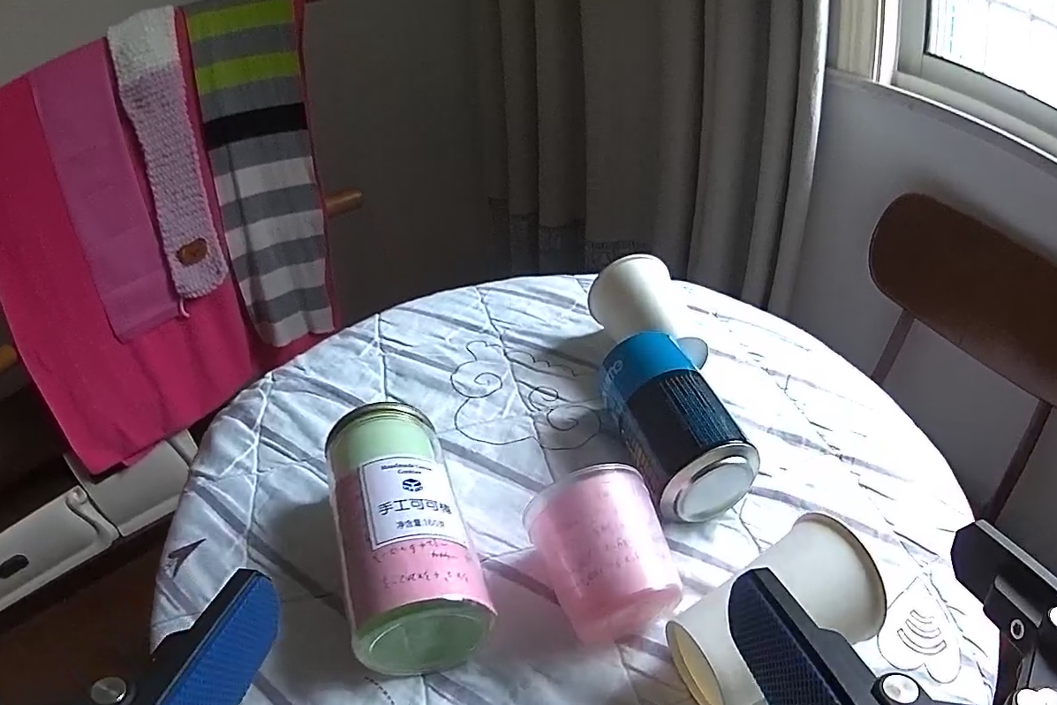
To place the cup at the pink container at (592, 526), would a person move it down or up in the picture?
Down.
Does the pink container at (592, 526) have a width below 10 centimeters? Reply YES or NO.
YES.
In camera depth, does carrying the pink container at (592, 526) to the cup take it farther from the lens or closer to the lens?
Farther.
